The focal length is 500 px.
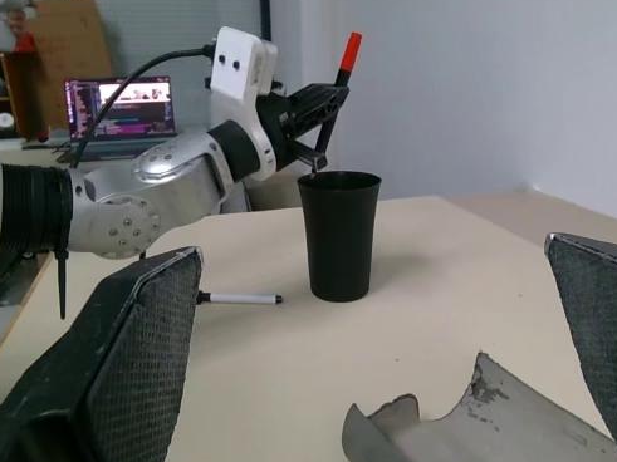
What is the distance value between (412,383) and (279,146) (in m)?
0.21

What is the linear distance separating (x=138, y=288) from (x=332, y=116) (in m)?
0.39

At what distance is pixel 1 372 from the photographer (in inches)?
15.27

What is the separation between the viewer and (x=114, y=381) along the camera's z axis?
6.3 cm

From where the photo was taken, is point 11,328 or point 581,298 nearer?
point 581,298

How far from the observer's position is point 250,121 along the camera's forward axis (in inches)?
15.12

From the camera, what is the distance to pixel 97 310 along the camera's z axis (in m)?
0.07

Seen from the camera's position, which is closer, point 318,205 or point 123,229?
point 123,229

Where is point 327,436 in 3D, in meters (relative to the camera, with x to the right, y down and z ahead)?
(0.012, 0.129, 0.308)

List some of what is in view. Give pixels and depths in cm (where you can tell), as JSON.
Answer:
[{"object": "white-capped marker", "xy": [239, 299], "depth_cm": 48.3}, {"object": "laptop", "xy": [118, 106]}, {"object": "black cup", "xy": [339, 237], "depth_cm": 45.6}]

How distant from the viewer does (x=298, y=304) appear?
0.48 metres

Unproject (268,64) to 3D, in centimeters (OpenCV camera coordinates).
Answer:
(-3.0, -12.9, 37.9)

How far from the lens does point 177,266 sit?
0.09 meters

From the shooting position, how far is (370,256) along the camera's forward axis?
0.49 m

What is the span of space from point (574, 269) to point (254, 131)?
1.060 ft

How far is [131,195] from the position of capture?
34.8 cm

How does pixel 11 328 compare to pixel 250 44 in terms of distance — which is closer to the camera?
pixel 250 44
